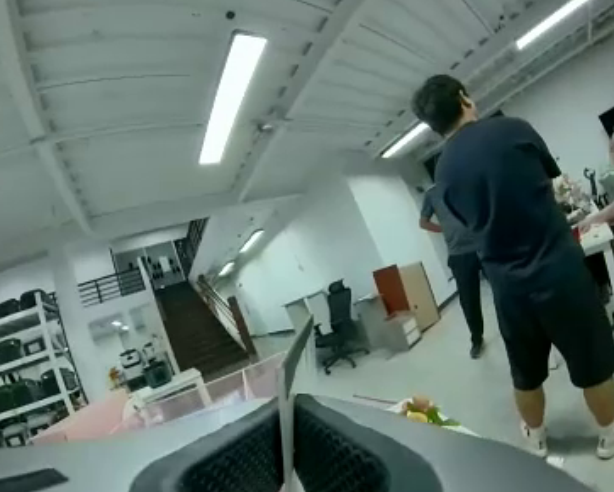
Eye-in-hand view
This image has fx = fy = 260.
the point at (228, 238) depth from viewpoint (metres)	5.20
more remote of the point at (362, 380) and the point at (362, 124)	point at (362, 124)
depth to the point at (122, 167) (metres)	2.16
the point at (90, 416) vs the point at (85, 192) closest	point at (90, 416)
